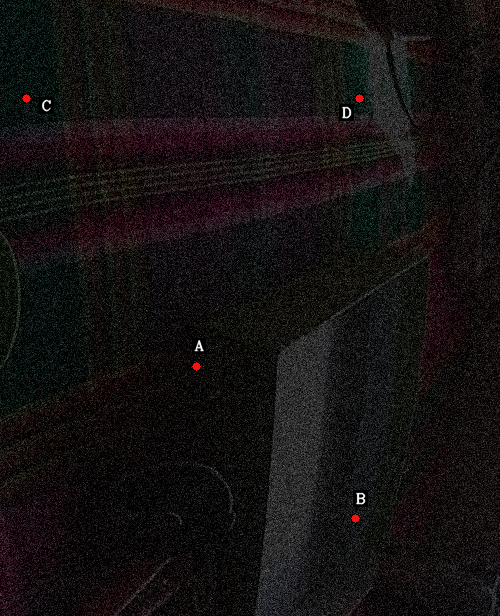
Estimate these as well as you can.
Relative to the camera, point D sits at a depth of 26.6 cm.
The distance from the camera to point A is 19.2 cm.
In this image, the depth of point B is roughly 34.7 cm.
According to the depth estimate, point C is 12.2 cm from the camera.
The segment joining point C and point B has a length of 32.4 cm.
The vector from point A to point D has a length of 16.7 cm.
